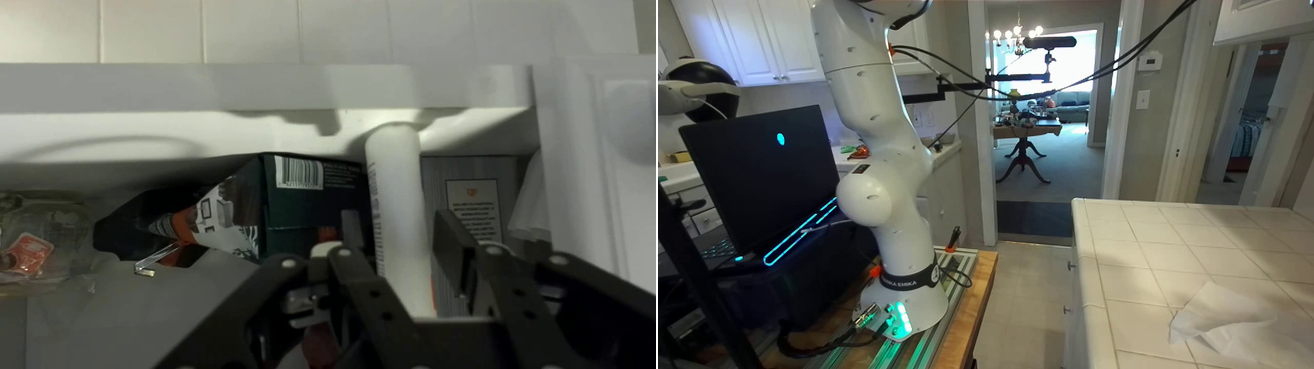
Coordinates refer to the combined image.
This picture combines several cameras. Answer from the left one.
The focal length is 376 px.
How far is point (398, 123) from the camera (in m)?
0.17
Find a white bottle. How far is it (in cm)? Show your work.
Location: (397, 194)
Opposite edges: (373, 225), (425, 219)
Span in pixels = √((425 − 373)² + (225 − 219)²) = 52 px
Real span ≈ 2.8 cm
Distance = focal length × real span ÷ span in pixels = 376 × 2.8 ÷ 52 = 20.2 cm
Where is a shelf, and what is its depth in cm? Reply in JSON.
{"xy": [154, 125], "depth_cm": 15.3}
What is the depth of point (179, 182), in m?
0.31
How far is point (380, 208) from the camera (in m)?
0.20
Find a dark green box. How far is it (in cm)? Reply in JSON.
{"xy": [302, 205], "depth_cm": 22.9}
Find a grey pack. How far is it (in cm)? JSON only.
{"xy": [474, 205], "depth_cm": 26.5}
